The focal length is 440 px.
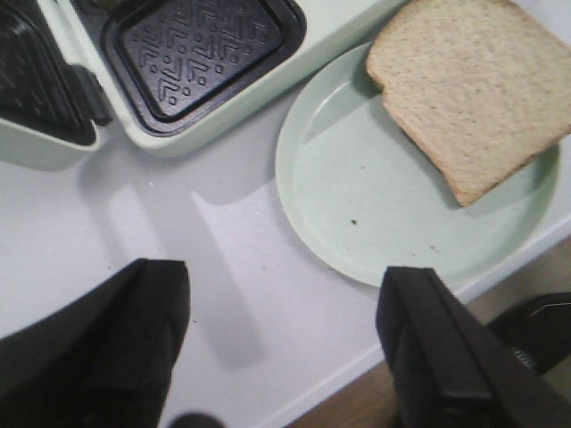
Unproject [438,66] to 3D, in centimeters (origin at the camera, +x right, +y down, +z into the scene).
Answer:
(10.4, -8.7, 30.1)

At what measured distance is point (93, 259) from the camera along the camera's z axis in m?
0.356

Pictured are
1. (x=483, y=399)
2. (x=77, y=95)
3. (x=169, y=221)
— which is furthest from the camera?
(x=169, y=221)

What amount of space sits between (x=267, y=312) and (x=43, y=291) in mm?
188

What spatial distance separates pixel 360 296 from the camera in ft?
1.000

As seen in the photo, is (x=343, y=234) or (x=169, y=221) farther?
(x=169, y=221)

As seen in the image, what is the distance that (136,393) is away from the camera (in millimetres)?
73

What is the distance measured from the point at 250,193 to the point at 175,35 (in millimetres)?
131

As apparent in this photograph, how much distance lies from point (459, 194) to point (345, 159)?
8.3 cm

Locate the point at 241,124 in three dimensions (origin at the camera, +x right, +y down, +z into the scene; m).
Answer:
(-0.037, -0.057, 0.359)

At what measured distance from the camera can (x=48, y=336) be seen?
7.5cm

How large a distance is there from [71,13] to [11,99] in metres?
0.144

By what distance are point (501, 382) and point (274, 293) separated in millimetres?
252

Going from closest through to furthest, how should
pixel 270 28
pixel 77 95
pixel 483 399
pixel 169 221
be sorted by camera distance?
pixel 483 399 → pixel 77 95 → pixel 270 28 → pixel 169 221

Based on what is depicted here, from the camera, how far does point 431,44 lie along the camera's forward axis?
0.995ft

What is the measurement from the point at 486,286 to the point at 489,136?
9.8 cm

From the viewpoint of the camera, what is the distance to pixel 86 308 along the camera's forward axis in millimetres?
85

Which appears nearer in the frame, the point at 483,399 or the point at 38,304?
the point at 483,399

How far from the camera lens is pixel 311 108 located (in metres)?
0.334

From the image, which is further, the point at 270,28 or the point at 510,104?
the point at 270,28

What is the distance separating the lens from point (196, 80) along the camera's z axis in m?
0.312

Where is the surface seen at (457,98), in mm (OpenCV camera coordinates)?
(115, -64, 296)

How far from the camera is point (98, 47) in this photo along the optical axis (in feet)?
1.096
